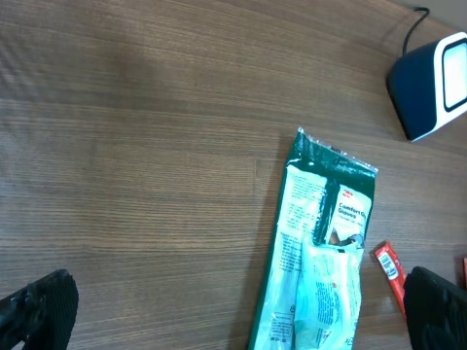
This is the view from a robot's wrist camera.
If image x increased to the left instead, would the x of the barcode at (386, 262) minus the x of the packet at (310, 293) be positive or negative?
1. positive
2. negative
2

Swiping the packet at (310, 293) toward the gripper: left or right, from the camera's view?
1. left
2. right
1

